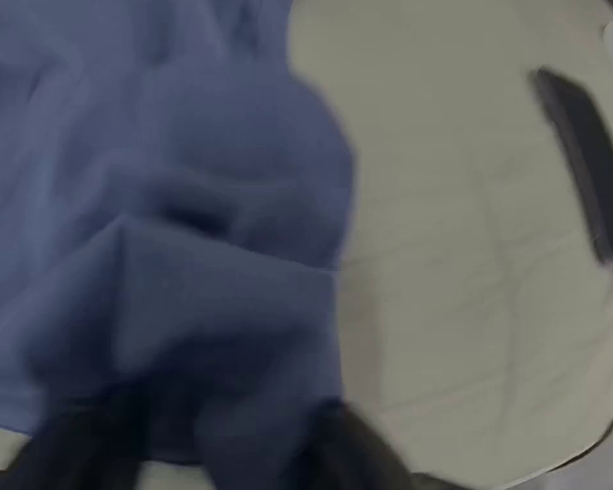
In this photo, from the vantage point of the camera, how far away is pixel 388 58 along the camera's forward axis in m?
0.206

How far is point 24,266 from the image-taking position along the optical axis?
4.80 inches

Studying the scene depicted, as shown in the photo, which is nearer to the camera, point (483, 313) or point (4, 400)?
point (4, 400)

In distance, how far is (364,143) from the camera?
0.572 ft

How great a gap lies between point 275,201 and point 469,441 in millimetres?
136

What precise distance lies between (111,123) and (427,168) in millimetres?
155

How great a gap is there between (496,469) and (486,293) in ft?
0.272

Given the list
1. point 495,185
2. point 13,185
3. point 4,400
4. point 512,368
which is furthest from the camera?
point 495,185

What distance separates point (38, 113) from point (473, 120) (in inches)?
9.67

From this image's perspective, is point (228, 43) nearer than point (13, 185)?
No

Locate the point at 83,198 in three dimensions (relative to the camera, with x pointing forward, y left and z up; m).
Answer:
(0.131, 0.091, 0.019)

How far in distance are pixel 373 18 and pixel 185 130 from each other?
0.159 metres

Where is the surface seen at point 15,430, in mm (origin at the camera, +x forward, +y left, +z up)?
(105, 114, -81)

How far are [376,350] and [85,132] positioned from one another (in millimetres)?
159

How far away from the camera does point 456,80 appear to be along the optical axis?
217 mm

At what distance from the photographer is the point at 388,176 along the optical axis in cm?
17.1

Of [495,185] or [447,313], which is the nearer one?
[447,313]

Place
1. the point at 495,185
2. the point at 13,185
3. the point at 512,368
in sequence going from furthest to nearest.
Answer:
the point at 495,185 > the point at 512,368 > the point at 13,185

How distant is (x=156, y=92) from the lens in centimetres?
15.6

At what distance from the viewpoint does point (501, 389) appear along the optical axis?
151mm

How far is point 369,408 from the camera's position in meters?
0.133

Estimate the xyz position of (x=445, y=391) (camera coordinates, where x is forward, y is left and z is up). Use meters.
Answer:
(0.144, -0.061, -0.061)

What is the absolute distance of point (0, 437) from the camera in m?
0.101
